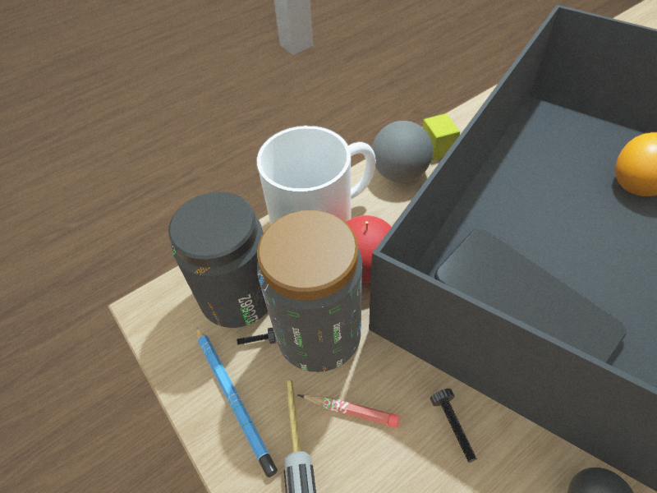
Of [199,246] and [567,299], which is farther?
[567,299]

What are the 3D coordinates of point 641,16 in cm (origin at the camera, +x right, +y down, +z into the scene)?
(47.2, -34.7, 74.1)

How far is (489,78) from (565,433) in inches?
71.12

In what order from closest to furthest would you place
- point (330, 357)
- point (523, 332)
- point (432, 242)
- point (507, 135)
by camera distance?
1. point (523, 332)
2. point (330, 357)
3. point (432, 242)
4. point (507, 135)

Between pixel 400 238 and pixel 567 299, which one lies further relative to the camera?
pixel 567 299

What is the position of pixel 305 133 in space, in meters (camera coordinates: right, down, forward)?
(-0.022, -0.108, 0.472)

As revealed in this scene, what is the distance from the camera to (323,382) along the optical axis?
1.390ft

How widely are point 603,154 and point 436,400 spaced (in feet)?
1.211

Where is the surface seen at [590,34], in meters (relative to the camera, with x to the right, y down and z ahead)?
(0.289, -0.234, 0.544)

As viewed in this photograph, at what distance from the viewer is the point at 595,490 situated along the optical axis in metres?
0.329

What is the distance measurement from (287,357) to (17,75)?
2.268 metres

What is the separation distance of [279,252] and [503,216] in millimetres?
285

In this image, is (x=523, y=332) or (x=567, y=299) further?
(x=567, y=299)

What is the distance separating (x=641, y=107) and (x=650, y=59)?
0.191ft

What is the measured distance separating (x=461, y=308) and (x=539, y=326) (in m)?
0.127

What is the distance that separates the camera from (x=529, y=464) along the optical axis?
37.7cm

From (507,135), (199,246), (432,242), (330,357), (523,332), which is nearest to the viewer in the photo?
(523,332)

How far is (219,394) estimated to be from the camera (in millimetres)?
421

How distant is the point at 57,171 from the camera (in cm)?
173.0

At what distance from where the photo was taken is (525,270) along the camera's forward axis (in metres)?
0.451

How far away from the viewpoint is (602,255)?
48.5 cm

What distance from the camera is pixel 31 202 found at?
5.396 ft

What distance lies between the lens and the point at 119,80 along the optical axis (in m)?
2.038
